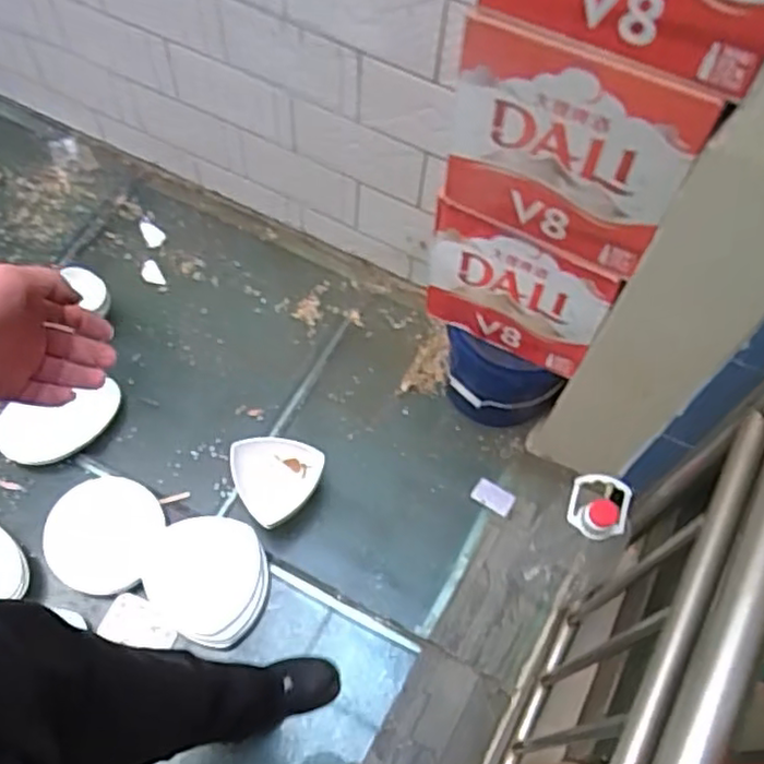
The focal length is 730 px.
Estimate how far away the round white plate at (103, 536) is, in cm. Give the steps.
Opposite edges: (43, 529), (164, 529)
Physical size ≈ 24.1 cm
Apparent size = 164 - 43 = 121 px
Distance from the camera = focal length · physical size / apparent size = 730 · 24.1 / 121 = 145.4 cm
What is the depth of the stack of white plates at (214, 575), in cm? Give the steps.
Opposite edges: (206, 516), (207, 651)
Physical size ≈ 26.2 cm
Apparent size = √((207 - 206)² + (651 - 516)²) = 135 px
Distance from the camera = focal length · physical size / apparent size = 730 · 26.2 / 135 = 141.7 cm
